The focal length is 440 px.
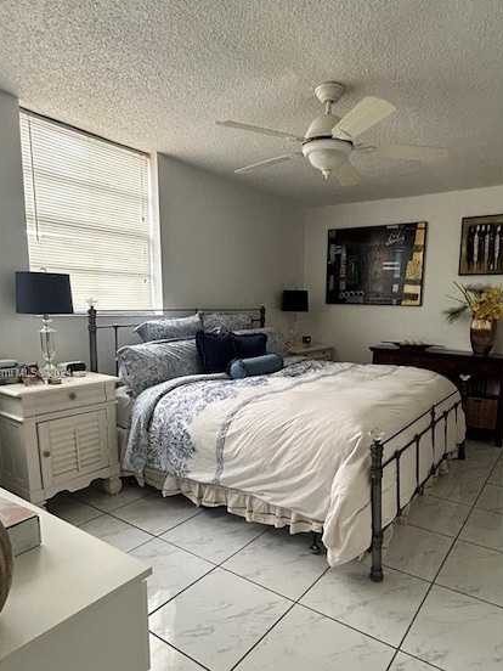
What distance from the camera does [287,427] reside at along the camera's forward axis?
7.49ft

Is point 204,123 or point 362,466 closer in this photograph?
point 362,466

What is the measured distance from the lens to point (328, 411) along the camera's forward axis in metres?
2.28

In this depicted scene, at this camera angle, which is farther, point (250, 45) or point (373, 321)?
point (373, 321)

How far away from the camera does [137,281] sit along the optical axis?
397 cm

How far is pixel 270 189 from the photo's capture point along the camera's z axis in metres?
4.82

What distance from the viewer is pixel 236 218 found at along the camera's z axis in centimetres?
473

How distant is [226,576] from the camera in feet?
6.89

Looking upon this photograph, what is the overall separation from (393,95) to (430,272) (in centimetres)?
242

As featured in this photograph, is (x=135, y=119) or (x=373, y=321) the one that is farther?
(x=373, y=321)

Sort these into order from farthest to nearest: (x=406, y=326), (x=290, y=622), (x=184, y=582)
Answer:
1. (x=406, y=326)
2. (x=184, y=582)
3. (x=290, y=622)

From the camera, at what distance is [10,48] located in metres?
2.47

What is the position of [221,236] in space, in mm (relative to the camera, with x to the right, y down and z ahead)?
(-266, -977, 4590)

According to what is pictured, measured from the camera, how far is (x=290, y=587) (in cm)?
199

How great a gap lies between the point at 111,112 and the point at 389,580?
328 cm

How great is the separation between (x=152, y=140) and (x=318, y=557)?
3.21 m

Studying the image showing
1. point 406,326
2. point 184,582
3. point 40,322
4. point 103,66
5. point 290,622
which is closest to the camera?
point 290,622

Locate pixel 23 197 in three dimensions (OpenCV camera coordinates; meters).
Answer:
(-1.43, -0.87, 3.11)

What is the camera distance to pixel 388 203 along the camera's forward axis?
4944 millimetres

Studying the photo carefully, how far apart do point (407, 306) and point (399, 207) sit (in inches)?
43.5

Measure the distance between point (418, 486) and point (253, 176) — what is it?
3282 mm

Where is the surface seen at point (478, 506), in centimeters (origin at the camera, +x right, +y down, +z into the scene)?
(151, 113, 266)

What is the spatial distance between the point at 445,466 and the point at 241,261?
2901 mm
